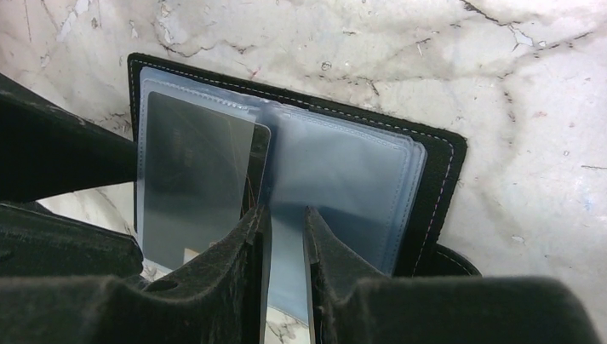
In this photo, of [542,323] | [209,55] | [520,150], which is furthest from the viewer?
[209,55]

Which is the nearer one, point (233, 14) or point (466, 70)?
point (466, 70)

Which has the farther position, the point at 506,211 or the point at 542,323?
the point at 506,211

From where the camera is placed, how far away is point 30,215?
0.346 feet

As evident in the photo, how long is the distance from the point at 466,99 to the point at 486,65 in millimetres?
11

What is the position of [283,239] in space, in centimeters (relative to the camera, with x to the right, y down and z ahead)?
(-0.9, 2.9, 16.1)

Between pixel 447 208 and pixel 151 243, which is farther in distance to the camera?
pixel 151 243

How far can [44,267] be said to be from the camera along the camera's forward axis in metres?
0.111

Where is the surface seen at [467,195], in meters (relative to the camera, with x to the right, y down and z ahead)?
(0.056, 0.008, 0.126)

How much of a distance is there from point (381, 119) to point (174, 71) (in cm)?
10.0

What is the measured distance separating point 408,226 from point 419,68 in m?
0.055

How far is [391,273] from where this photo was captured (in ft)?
0.460

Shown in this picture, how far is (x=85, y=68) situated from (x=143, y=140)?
0.226ft

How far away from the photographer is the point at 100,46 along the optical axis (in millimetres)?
194

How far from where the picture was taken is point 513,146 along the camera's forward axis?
4.55 inches

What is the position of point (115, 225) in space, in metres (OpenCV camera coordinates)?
(-0.120, 0.034, 0.234)

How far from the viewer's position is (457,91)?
4.68 inches

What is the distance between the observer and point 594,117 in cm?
10.4

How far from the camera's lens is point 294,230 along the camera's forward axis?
15.7cm

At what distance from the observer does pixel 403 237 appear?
13.5 cm

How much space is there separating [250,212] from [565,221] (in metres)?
0.103

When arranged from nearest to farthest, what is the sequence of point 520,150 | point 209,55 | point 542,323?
point 542,323, point 520,150, point 209,55

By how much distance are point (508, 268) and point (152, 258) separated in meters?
0.155
